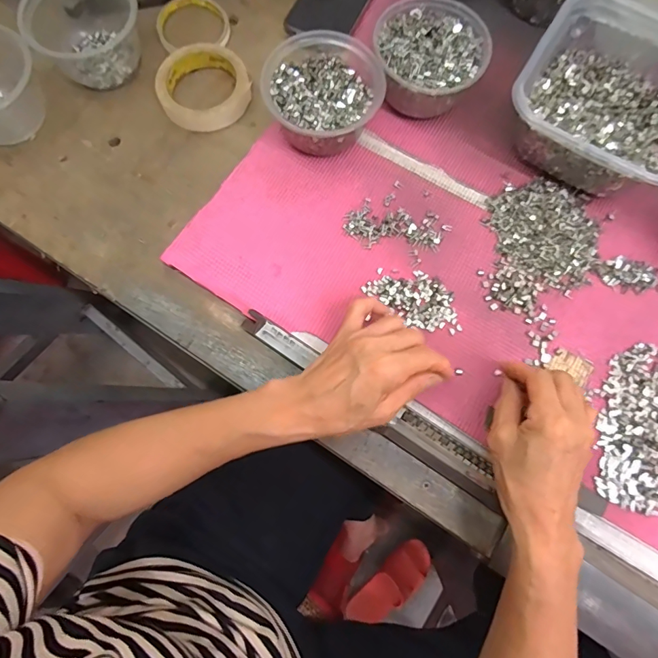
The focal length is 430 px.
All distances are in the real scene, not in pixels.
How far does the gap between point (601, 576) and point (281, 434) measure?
29.8cm

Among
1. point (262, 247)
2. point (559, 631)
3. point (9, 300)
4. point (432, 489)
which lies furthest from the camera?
point (9, 300)

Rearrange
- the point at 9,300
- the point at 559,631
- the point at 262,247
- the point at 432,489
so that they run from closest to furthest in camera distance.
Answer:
the point at 559,631
the point at 432,489
the point at 262,247
the point at 9,300

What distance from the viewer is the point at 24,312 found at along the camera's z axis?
0.801 metres

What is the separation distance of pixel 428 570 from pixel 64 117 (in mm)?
1057

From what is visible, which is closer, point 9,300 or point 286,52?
point 286,52

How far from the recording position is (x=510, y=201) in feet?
1.416

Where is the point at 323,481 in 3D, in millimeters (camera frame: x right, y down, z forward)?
(-8, 210, 583)

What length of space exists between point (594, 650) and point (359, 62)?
69.0 centimetres

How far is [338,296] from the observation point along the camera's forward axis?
411 mm

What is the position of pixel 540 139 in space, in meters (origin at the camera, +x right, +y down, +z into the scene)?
(0.201, -0.180, 0.408)

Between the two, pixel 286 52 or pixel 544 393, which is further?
pixel 286 52

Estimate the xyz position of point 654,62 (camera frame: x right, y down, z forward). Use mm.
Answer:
(327, -267, 431)

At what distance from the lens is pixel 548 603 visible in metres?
0.289

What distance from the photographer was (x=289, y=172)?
443 millimetres

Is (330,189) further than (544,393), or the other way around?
(330,189)

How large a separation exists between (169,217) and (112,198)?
6.7cm

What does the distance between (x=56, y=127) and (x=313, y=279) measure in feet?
1.100

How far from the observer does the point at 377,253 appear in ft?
1.384

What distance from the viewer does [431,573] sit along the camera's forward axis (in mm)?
958

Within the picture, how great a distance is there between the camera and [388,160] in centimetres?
45.0

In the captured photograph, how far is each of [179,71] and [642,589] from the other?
2.217ft

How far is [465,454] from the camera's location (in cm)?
36.5
